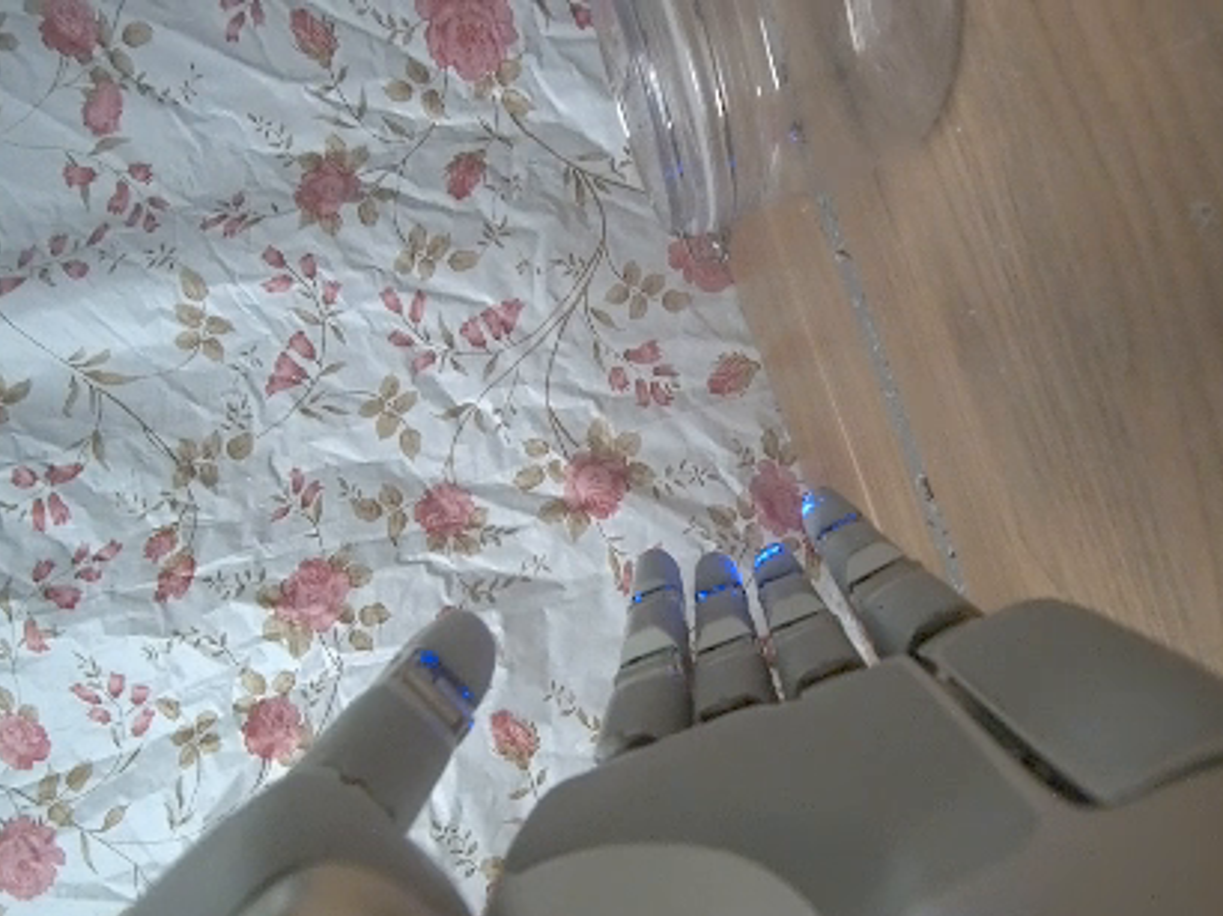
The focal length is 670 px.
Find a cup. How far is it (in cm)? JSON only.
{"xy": [780, 88], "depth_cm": 17.8}
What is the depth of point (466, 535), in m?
0.543
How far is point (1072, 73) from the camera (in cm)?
15.2
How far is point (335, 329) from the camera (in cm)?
55.9
